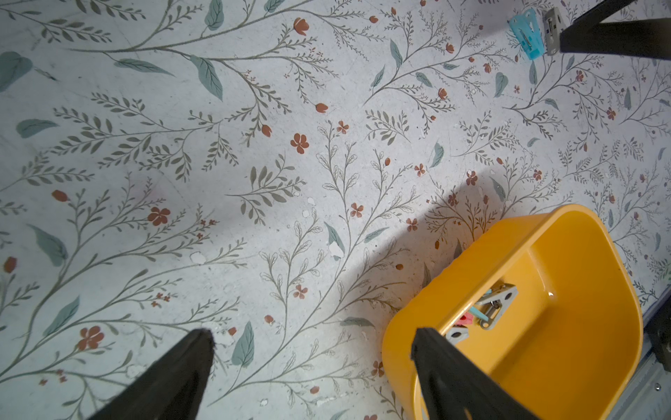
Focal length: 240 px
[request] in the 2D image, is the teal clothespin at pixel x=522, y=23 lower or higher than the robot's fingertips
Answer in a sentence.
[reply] The teal clothespin at pixel x=522, y=23 is higher in the 2D image.
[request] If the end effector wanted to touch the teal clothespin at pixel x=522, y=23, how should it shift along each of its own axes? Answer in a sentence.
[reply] Measured from the fingertips in the end effector's frame, the teal clothespin at pixel x=522, y=23 lies 24.6 centimeters right, 14.7 centimeters up and 29.3 centimeters forward.
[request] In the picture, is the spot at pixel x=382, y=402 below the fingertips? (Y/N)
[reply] Y.
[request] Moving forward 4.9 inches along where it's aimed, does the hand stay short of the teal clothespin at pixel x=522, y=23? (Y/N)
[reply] Y
